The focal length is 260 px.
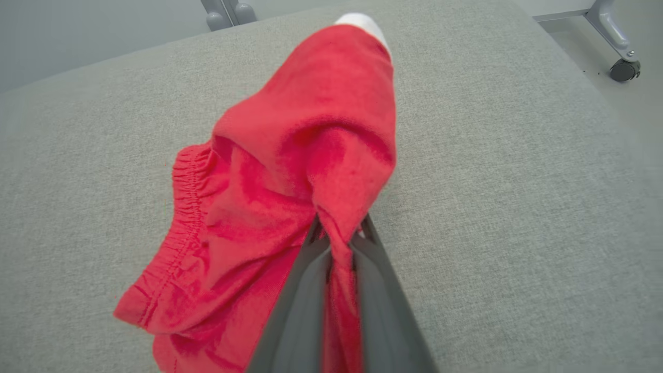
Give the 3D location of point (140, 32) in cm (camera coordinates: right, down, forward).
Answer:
(-42.1, -34.0, 54.3)

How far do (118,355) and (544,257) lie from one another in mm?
278

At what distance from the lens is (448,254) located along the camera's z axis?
0.162 m

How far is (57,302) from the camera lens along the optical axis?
17.0 centimetres

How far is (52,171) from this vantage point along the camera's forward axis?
0.220 metres

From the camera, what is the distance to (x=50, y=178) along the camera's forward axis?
21.6 centimetres

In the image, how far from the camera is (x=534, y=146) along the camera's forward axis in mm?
191

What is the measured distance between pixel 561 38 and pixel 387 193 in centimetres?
94.8

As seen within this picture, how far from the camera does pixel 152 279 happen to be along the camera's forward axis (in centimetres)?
13.4

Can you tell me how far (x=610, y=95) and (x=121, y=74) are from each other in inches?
40.21

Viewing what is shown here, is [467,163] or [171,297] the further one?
[467,163]

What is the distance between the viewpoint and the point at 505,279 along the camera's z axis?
0.154 metres

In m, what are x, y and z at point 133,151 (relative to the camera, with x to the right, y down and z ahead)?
(-0.172, -0.031, 0.218)

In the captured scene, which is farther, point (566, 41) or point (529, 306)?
point (566, 41)

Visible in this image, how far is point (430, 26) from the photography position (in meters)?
0.262

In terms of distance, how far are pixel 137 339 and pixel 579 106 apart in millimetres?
379

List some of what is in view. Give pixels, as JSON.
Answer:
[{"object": "caster wheel", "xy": [621, 70]}]

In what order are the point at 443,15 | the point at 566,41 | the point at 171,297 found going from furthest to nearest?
the point at 566,41
the point at 443,15
the point at 171,297
